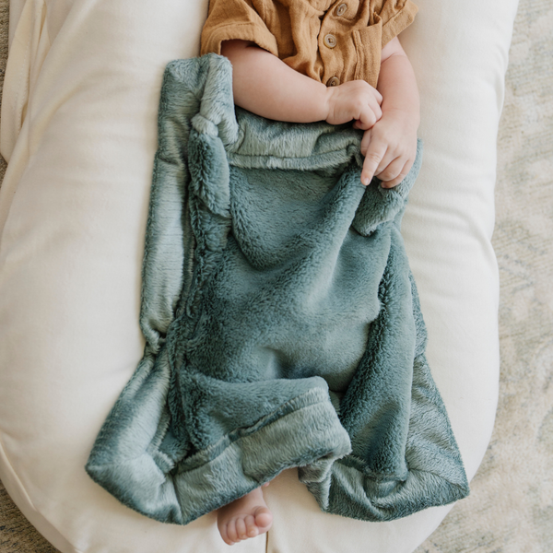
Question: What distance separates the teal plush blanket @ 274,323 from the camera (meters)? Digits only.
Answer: 0.583

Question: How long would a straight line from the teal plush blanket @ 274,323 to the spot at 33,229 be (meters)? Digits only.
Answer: 0.209

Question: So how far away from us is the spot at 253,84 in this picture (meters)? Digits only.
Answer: 0.601

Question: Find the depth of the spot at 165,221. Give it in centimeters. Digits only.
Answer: 60.4

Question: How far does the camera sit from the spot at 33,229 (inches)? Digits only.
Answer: 23.4

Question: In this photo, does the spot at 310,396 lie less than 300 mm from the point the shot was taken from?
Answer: No.

